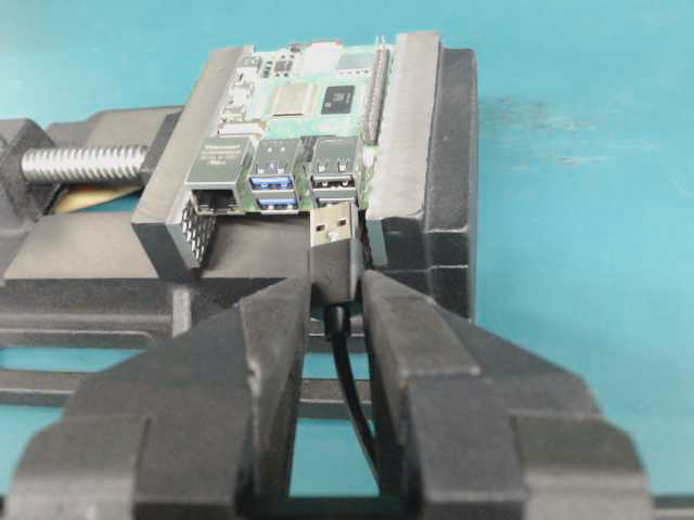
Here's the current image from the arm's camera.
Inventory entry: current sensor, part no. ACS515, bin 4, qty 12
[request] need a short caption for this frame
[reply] Gripper lining up a USB plug with a clamped circuit board
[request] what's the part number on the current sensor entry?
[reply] The part number is ACS515.
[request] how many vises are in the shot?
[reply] There is one vise.
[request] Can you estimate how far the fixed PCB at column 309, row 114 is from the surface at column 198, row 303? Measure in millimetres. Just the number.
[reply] 74
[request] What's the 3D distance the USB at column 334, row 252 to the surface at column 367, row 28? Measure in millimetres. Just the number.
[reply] 249
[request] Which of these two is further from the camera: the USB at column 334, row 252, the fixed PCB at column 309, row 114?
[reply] fixed PCB
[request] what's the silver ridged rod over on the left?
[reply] It's the threaded screw of the vise.
